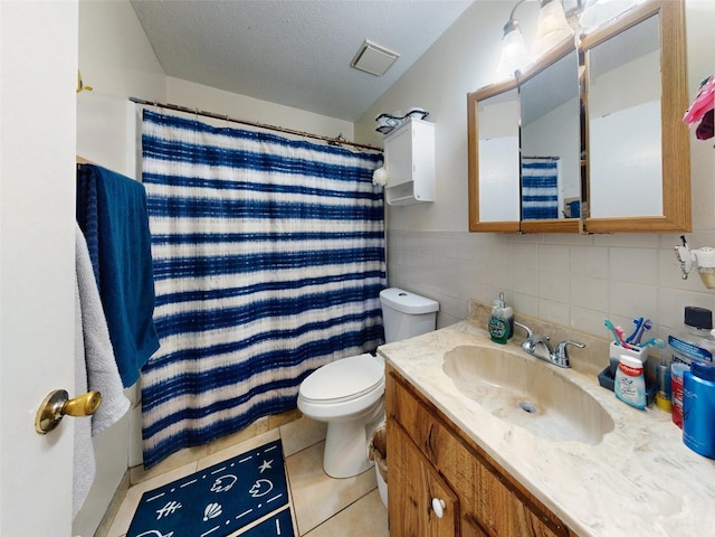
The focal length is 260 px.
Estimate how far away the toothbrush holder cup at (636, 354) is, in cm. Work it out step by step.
Edge pixels: (609, 357), (647, 357)
Actual size across the view: about 10.5 cm
Size in the image = 647 - 609 = 38 px
Depth = focal length * actual size / size in the image = 260 * 10.5 / 38 = 71.8 cm
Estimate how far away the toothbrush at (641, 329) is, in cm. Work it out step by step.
Edge pixels: (643, 317), (638, 347)
Actual size across the view: about 8.5 cm
Size in the image = sqrt((643 - 638)^2 + (347 - 317)^2) = 30 px
Depth = focal length * actual size / size in the image = 260 * 8.5 / 30 = 73.7 cm
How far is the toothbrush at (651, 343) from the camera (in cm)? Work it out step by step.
Edge pixels: (640, 344), (664, 345)
Actual size across the view: about 6.4 cm
Size in the image = sqrt((664 - 640)^2 + (345 - 344)^2) = 24 px
Depth = focal length * actual size / size in the image = 260 * 6.4 / 24 = 69.3 cm
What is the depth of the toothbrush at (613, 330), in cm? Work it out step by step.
Edge pixels: (608, 318), (623, 345)
Actual size across the view: about 9.1 cm
Size in the image = sqrt((623 - 608)^2 + (345 - 318)^2) = 31 px
Depth = focal length * actual size / size in the image = 260 * 9.1 / 31 = 76.3 cm
